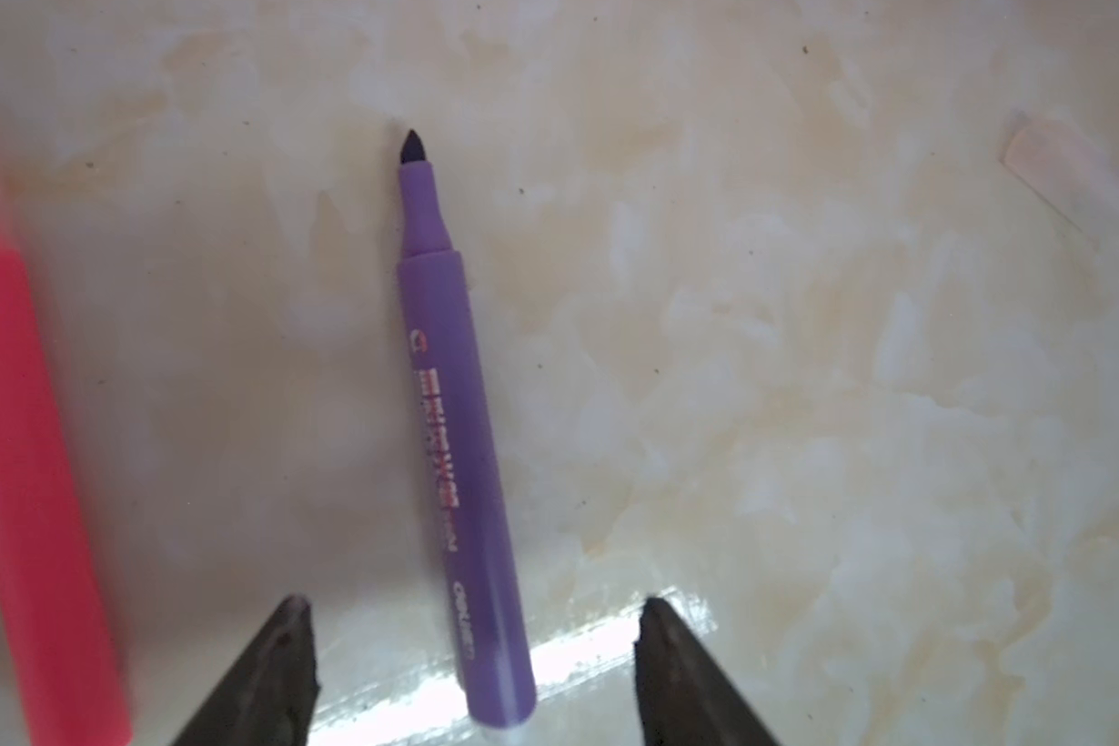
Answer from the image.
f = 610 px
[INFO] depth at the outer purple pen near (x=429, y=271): 5 inches
